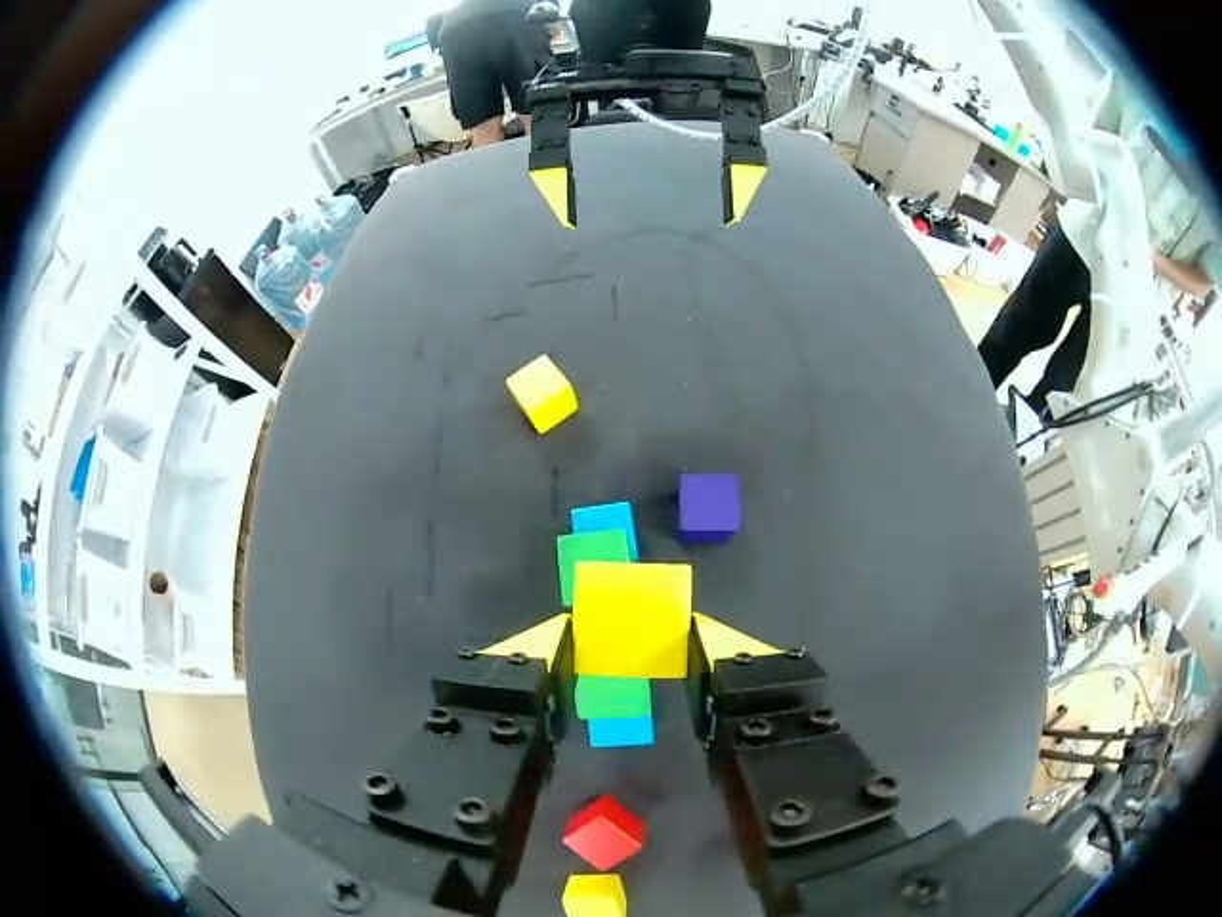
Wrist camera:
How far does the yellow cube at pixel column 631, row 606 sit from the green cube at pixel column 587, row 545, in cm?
5.8
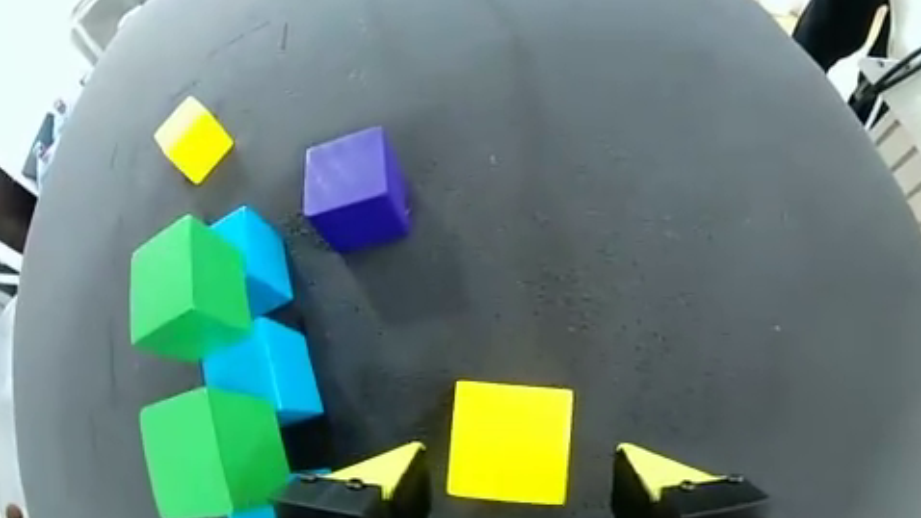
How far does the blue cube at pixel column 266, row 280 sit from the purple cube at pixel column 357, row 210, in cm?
4.2
